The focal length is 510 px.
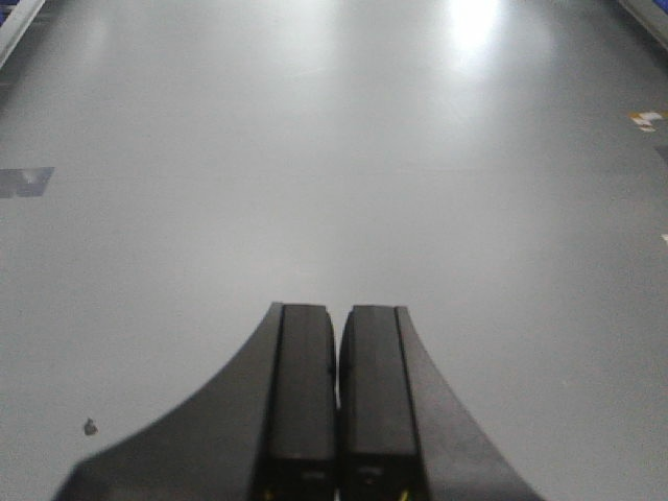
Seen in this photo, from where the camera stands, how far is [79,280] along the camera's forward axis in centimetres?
132.4

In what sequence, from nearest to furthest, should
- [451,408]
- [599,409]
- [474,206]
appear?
[451,408], [599,409], [474,206]

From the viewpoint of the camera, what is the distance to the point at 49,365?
3.768 ft

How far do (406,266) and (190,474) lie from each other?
1.278 meters

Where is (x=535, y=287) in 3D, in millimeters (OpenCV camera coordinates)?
(523, 147, 1267)

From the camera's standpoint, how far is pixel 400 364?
0.093m

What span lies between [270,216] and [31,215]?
695 millimetres

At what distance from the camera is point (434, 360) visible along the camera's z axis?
1.127 metres

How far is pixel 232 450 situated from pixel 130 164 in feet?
5.654

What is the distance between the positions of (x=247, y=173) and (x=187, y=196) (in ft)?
0.649

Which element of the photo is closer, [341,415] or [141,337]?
[341,415]

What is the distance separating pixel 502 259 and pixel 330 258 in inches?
17.48

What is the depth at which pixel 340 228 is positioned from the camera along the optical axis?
4.680 ft

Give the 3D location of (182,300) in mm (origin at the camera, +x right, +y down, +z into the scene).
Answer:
(-341, 177, 1260)

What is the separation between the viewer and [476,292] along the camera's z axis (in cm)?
125.3

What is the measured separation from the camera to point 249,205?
150.6 centimetres

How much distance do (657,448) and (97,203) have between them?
1.499m

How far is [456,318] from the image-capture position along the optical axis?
1.203 m

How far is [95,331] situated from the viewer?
1.211 metres

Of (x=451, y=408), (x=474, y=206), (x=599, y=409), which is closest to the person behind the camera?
(x=451, y=408)

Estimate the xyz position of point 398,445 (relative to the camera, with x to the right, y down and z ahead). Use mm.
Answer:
(11, 31, 75)

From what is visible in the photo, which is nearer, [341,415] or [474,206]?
[341,415]

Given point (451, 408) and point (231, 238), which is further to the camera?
point (231, 238)
